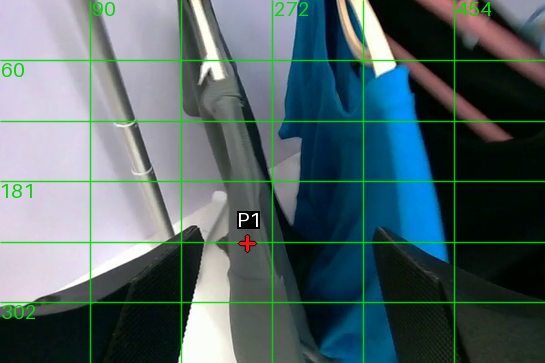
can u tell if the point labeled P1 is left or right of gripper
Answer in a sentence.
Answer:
To line up with the point labeled P1, the gripper must shift left.
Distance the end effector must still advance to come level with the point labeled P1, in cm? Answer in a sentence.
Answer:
The fingertips would come level with the point labeled P1 after a forward move of 2.3cm.
